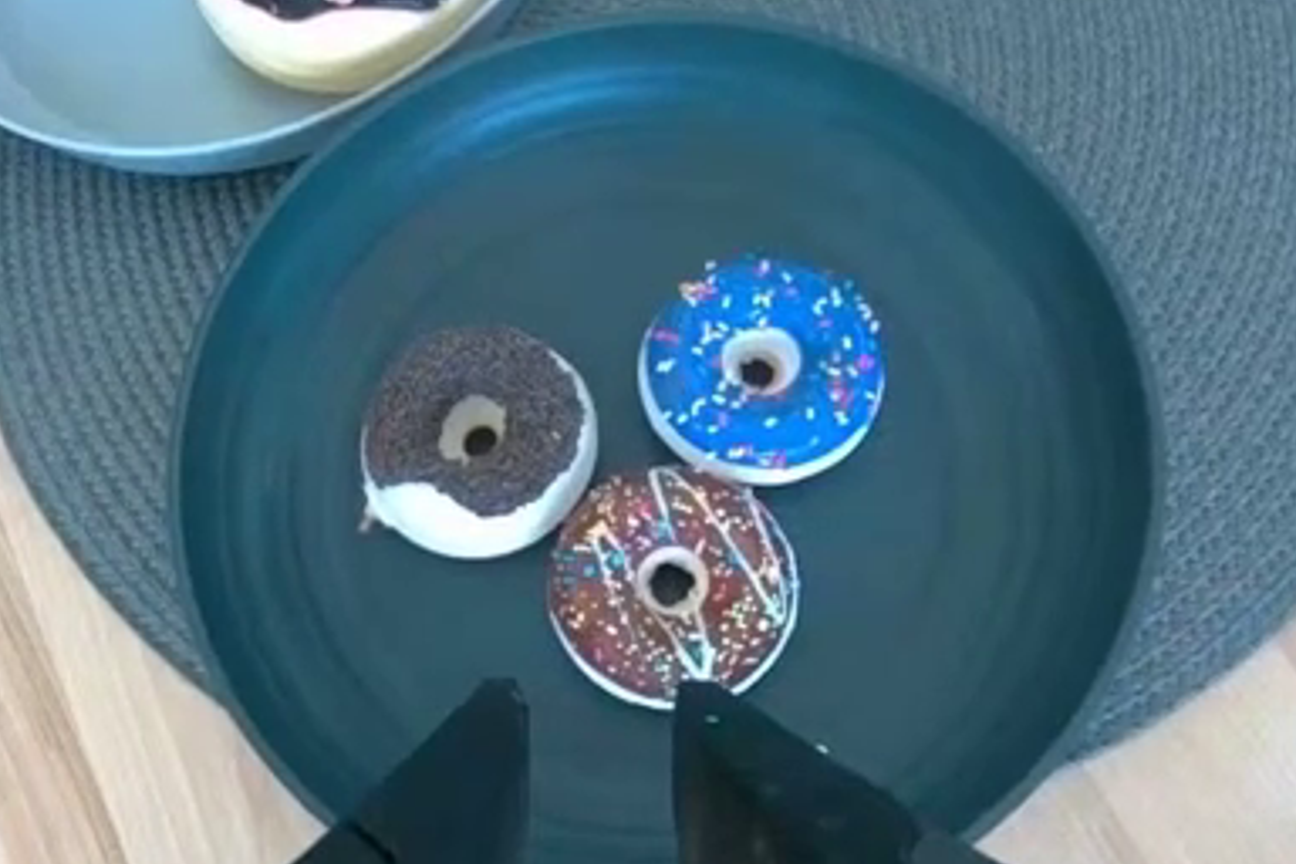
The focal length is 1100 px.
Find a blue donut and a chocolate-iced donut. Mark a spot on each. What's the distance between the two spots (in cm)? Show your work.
Blue donut: pixel (761, 372), depth ≈ 22.7 cm
Chocolate-iced donut: pixel (676, 578), depth ≈ 21.6 cm
Difference across the image ≈ 4.7 cm
Depth difference = 22.7 - 21.6 = 1.1 cm
Total distance = sqrt(difference across the image^2 + depth difference^2) = sqrt(4.7^2 + 1.1^2) = 4.8 cm
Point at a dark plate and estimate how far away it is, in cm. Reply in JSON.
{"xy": [626, 150], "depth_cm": 24.9}
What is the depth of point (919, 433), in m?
0.23
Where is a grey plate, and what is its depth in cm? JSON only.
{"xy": [62, 35], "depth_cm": 29.1}
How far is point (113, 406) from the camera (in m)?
0.27
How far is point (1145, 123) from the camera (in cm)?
24.6
